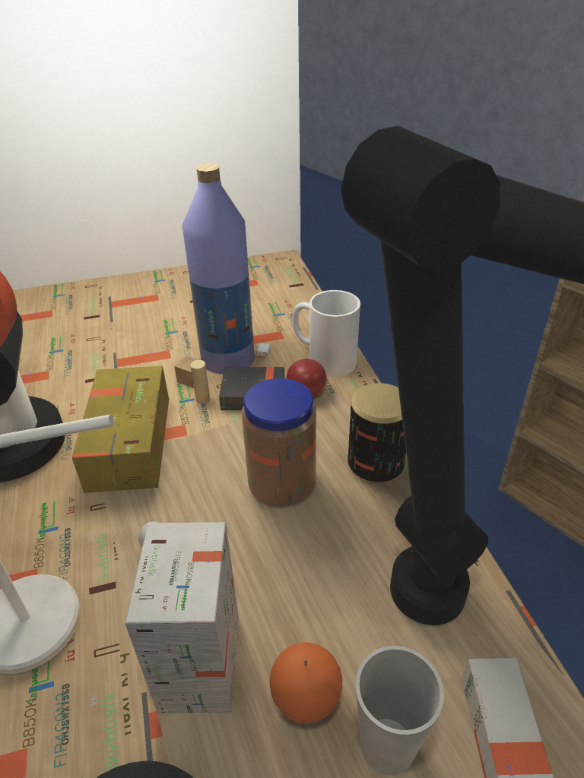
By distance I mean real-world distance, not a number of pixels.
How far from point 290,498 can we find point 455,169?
502 mm

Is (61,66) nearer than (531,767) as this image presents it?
No

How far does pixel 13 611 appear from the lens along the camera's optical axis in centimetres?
62.6

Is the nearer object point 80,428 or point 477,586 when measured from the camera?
point 80,428

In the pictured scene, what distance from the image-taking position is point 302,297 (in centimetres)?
113.8

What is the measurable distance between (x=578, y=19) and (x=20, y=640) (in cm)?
316.3

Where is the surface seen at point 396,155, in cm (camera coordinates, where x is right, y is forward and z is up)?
(5.5, 32.0, 12.4)

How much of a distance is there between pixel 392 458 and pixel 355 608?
7.50 inches

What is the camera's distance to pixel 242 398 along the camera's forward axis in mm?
872

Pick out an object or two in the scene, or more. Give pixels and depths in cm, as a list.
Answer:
- box (185,617): 46.1 cm
- jar (280,441): 66.8 cm

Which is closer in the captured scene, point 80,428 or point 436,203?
point 436,203

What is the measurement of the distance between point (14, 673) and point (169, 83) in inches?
36.27

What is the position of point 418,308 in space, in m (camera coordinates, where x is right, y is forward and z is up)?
(0.077, 0.367, 0.049)

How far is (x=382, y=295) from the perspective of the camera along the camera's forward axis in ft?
9.776

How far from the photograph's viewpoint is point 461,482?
19.89 inches

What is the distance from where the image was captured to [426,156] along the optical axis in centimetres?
30.8

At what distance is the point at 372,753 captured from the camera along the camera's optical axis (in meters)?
0.492

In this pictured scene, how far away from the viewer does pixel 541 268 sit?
36.6 cm
